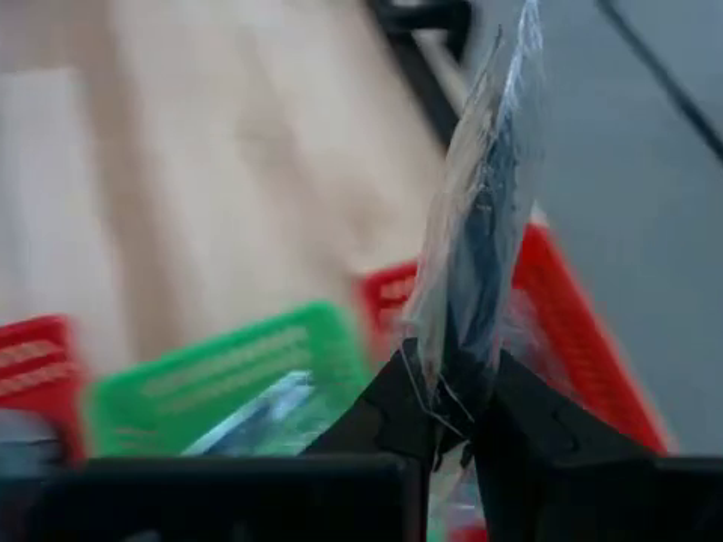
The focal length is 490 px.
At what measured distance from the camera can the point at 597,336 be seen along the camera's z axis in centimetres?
24.0

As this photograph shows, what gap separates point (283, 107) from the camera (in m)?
0.36

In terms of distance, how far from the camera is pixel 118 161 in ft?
1.07

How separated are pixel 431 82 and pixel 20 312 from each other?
0.980 feet

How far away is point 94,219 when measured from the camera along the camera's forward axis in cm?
30.9

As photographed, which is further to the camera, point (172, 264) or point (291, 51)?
point (291, 51)

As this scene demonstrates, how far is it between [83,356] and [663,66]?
207.1 cm

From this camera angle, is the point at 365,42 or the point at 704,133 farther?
the point at 704,133

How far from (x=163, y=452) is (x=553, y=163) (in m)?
1.45

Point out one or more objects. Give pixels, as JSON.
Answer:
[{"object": "dark disc", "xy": [476, 226]}]

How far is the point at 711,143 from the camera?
5.098 ft

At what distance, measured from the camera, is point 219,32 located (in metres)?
0.38

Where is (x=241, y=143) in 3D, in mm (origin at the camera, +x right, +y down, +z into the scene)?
(-81, -87, 341)

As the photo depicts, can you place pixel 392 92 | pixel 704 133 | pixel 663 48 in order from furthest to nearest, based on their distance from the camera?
pixel 663 48, pixel 704 133, pixel 392 92

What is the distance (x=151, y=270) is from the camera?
0.30 metres

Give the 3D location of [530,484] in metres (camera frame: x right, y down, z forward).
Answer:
(0.022, 0.027, 0.060)

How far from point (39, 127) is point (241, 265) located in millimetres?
166

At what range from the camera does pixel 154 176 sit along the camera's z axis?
0.33 meters
